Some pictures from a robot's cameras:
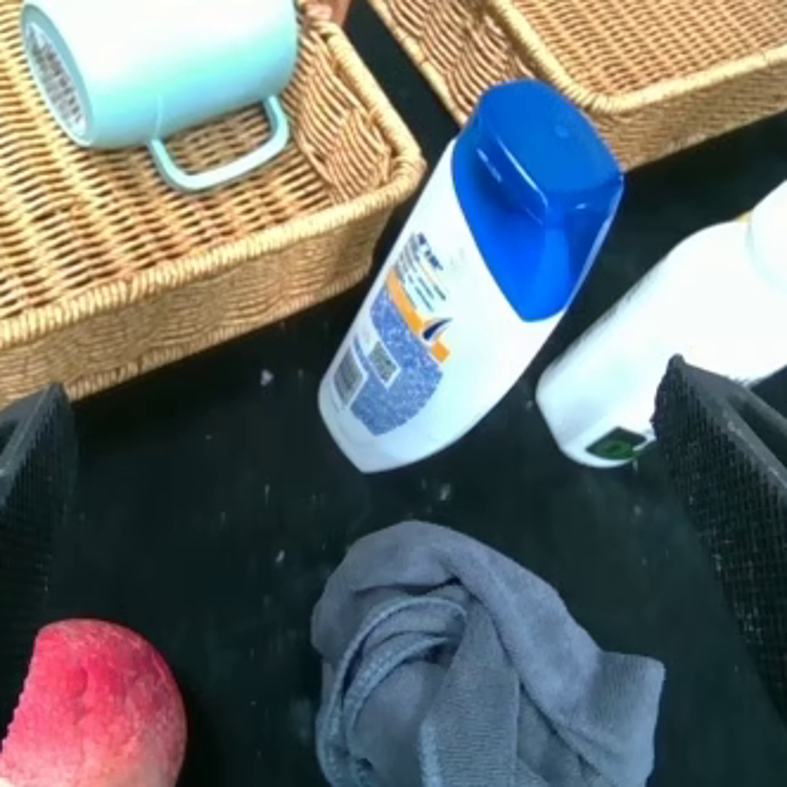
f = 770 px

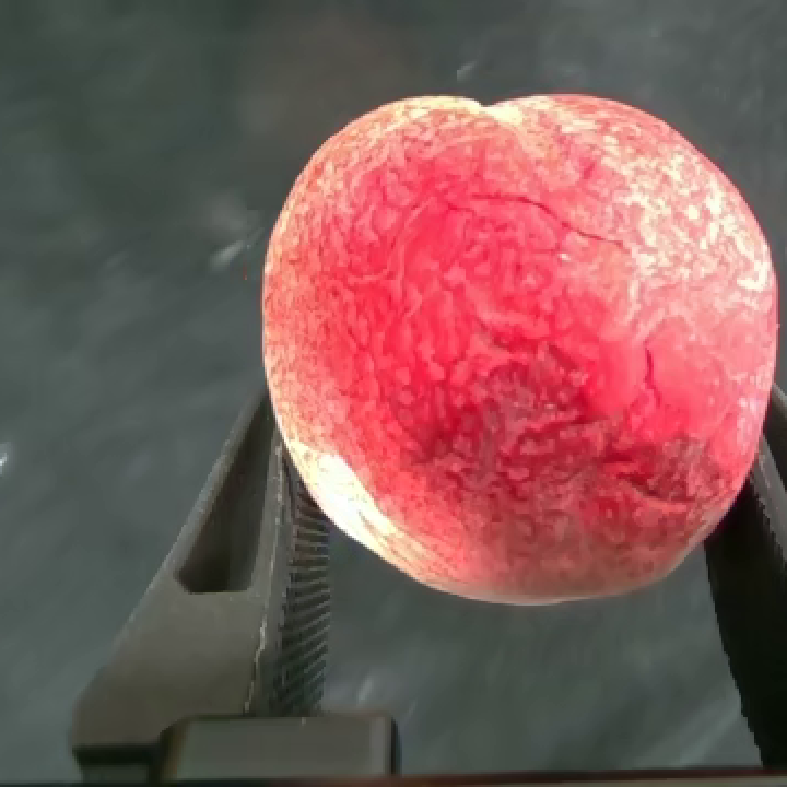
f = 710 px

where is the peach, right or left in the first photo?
left
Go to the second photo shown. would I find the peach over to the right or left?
right
